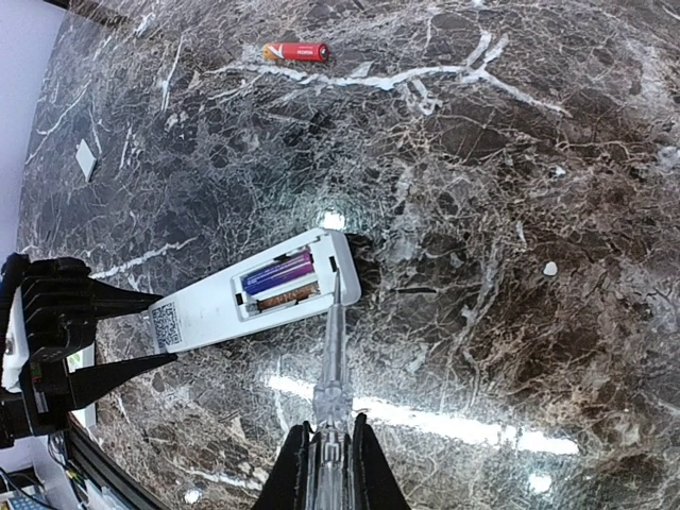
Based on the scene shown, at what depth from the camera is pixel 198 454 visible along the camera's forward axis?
0.743 ft

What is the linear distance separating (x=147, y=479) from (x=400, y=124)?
352 mm

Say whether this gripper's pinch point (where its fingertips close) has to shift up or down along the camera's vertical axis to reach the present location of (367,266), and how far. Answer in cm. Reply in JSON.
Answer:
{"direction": "up", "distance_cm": 4.7}

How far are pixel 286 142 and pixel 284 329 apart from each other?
0.334 ft

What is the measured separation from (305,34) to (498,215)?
152 mm

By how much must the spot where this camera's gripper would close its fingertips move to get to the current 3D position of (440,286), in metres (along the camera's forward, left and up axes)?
(0.059, -0.047, 0.039)

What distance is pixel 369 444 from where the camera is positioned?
76 millimetres

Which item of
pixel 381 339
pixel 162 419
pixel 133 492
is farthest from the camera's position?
pixel 133 492

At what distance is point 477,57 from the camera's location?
0.472 feet

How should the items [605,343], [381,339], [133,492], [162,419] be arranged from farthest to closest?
1. [133,492]
2. [162,419]
3. [381,339]
4. [605,343]

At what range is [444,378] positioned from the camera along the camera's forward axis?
0.150 metres

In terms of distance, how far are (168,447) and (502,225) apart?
28.1 centimetres

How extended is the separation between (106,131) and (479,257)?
351 mm

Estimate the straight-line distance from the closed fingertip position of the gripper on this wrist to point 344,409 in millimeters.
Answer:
10

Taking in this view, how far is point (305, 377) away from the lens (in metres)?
0.184

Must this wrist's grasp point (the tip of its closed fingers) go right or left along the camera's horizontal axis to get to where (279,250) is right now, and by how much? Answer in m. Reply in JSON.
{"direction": "left", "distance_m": 0.023}

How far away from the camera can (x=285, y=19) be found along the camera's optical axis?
198 millimetres

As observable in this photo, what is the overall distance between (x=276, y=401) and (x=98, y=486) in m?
0.355

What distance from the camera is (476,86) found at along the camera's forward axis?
0.145 metres

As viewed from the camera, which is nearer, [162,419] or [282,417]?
[282,417]

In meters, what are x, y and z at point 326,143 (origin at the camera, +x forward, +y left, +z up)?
(0.181, 0.002, 0.057)

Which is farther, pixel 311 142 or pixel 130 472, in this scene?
pixel 130 472

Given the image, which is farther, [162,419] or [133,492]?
[133,492]

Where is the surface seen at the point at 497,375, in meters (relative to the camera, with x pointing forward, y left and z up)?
(0.138, -0.072, -0.051)

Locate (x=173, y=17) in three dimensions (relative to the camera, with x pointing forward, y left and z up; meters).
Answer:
(0.262, 0.142, 0.216)

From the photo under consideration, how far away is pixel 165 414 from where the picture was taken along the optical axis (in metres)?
0.244

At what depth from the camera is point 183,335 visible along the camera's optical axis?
200mm
